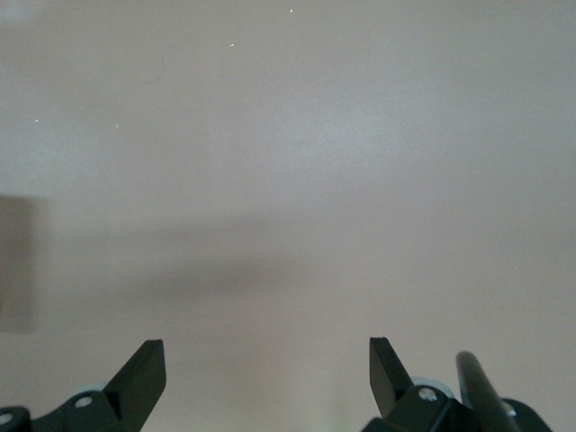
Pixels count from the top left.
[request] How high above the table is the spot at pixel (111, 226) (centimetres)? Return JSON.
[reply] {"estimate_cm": 0.0}
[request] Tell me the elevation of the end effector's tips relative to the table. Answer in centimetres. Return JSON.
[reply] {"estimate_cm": 46.1}
